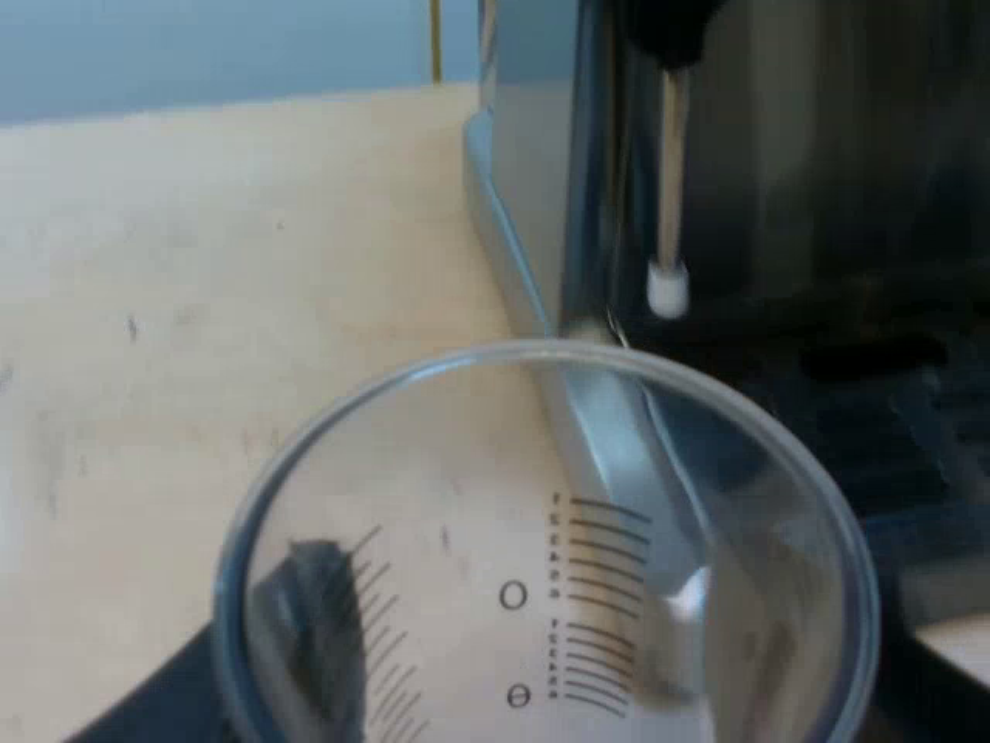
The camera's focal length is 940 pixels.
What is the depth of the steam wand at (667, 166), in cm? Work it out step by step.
Physical span ≈ 8.1 cm
Edge pixels: (667, 319), (668, 71)
Apparent span = √((668 − 667)² + (319 − 71)²) = 248 px
Depth = focal length × physical span ÷ apparent span = 940 × 8.1 ÷ 248 = 30.7 cm
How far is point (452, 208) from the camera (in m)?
0.499
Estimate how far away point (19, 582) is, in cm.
33.2
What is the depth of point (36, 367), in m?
0.408
